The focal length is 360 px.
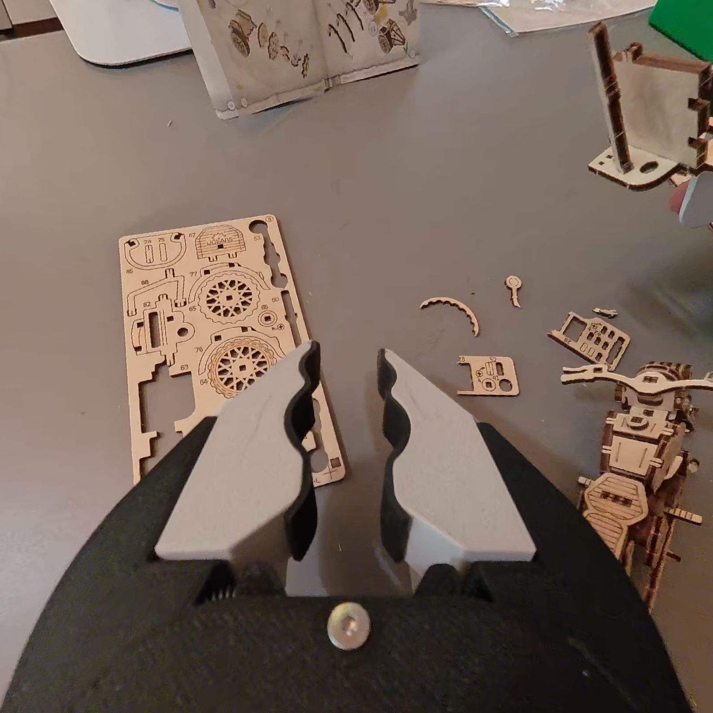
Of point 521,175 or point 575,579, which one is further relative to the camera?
point 521,175

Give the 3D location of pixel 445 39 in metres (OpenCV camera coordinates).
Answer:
(0.078, -0.275, 0.335)

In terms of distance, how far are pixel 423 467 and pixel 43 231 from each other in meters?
0.26

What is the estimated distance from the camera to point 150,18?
0.31 m

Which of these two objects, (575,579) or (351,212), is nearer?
(575,579)

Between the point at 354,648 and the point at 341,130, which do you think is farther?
the point at 341,130

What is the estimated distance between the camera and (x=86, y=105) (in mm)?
265

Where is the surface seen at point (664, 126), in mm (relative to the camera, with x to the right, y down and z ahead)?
(83, -62, 102)

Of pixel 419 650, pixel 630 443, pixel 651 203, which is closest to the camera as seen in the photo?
pixel 419 650

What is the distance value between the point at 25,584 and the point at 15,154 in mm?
257

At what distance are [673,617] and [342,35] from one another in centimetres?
39.5

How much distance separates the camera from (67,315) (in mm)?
188

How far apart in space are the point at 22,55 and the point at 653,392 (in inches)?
18.01

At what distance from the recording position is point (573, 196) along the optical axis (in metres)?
0.26

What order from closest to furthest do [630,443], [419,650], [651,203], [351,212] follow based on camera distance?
1. [419,650]
2. [630,443]
3. [351,212]
4. [651,203]

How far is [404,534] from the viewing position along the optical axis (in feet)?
0.23

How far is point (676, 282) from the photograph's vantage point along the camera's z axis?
22.6 cm

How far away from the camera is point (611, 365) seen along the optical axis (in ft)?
0.63

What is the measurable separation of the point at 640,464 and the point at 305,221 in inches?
8.26

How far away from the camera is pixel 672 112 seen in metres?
0.10

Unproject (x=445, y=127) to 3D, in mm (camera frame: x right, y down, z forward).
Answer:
(66, -169, 280)

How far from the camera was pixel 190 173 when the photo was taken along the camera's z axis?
0.24 m

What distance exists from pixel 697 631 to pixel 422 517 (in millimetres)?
170
